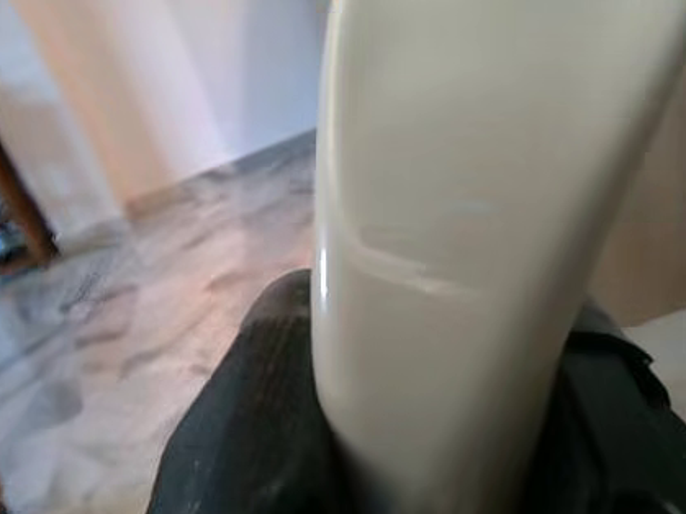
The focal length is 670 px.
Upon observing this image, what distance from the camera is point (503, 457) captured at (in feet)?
0.201

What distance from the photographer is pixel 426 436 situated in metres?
0.061

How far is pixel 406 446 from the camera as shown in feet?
0.204

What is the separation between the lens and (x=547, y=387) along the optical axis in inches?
2.38
